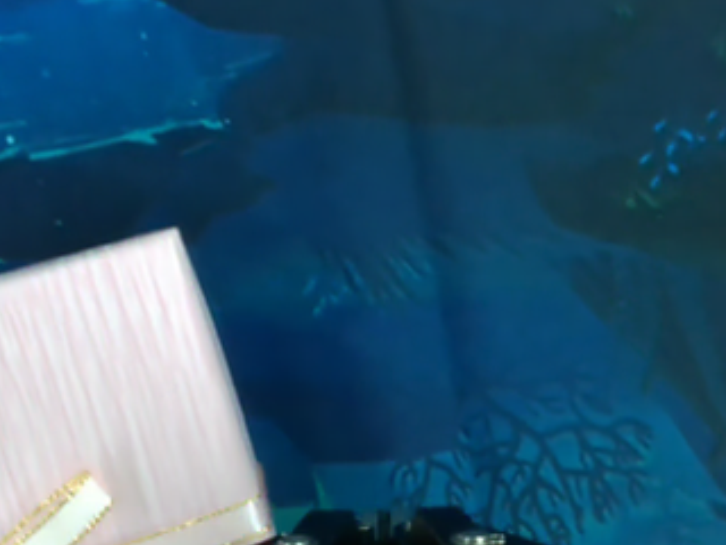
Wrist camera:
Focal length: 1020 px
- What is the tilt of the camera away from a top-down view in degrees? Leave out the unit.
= 9
